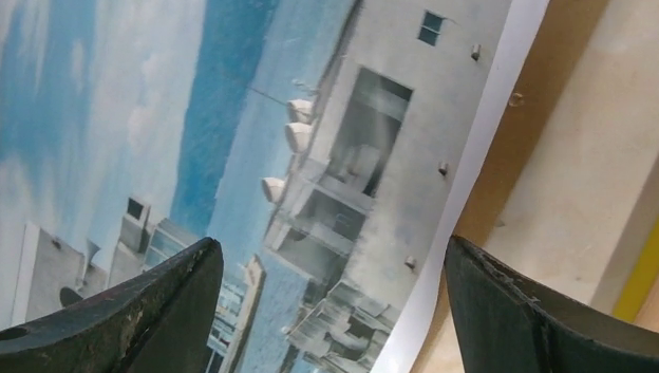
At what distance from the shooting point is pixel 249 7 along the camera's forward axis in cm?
18.1

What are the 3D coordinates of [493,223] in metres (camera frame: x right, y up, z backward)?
(0.059, -0.013, -0.162)

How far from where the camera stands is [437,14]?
0.505 feet

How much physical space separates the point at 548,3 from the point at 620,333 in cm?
10.7

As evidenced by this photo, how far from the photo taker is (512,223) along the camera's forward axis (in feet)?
0.524

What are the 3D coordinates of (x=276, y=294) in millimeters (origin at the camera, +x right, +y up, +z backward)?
(-24, -49, -209)

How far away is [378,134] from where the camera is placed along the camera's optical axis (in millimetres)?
172

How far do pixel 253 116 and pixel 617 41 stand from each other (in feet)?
0.437

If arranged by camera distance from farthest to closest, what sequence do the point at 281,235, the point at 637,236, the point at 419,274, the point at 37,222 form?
the point at 37,222, the point at 281,235, the point at 419,274, the point at 637,236

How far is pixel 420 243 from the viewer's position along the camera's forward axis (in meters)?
0.175

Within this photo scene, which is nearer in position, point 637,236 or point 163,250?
point 637,236

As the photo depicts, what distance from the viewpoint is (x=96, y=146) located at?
234 mm

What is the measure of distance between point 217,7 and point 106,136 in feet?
0.299

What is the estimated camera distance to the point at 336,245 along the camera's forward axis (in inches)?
7.50

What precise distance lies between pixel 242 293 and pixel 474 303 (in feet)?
0.426

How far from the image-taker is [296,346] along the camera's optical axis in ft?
0.693

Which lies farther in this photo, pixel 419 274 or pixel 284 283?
pixel 284 283

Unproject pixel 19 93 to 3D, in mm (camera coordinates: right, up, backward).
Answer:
(-166, 50, -248)

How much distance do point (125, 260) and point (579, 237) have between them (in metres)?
0.215

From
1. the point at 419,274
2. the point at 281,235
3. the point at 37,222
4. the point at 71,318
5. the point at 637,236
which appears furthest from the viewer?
the point at 37,222

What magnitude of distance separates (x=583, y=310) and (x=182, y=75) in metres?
0.178

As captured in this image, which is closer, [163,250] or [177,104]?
[177,104]

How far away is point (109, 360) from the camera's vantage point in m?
0.078
